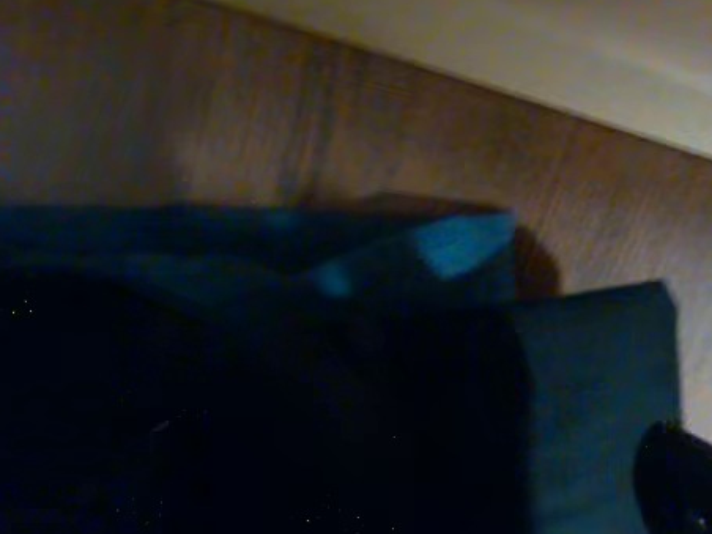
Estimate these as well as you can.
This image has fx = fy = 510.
Tell me the distance from the viewpoint to point x=123, y=10. Reply in plain English.
Answer: The camera is 9.0 inches from point x=123, y=10.
hey which is further back, point x=645, y=181 or point x=126, y=68
Reply in plain English.
Answer: Point x=126, y=68 sits farther back.
What depth does the camera see point x=575, y=413 at? Reply in plain English.
Answer: Roughly 4.9 inches.
Not the pixel distance, the real one: how far is point x=575, y=413 from point x=85, y=213? Reply in plain English.
Answer: 9.0 inches or so.
At what distance from the camera does point x=476, y=90 appear? Reply in plain English.
Answer: Approximately 7.2 inches.
How far off is point x=85, y=213 from whoever took this picture? Reply in plain English.
Answer: It's 9.9 inches away.
